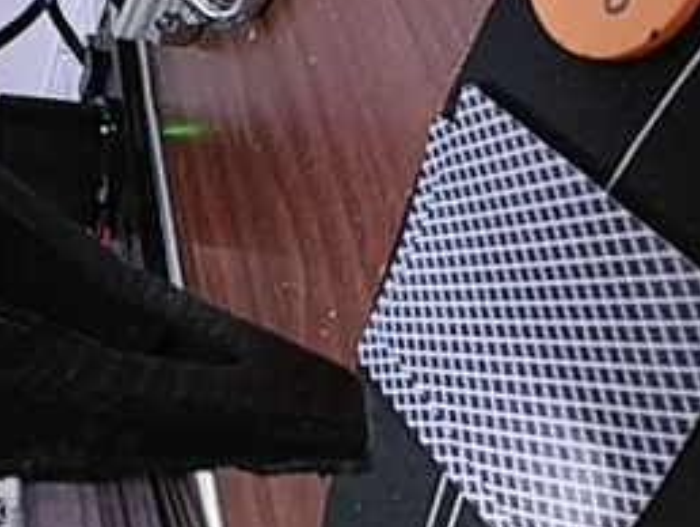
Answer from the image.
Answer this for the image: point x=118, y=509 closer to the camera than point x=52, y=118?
yes
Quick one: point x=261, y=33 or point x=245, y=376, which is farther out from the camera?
Point x=261, y=33 is farther.
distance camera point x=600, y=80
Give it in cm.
Roughly 15.6 cm from the viewpoint.
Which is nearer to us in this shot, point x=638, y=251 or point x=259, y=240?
Point x=638, y=251, I think.
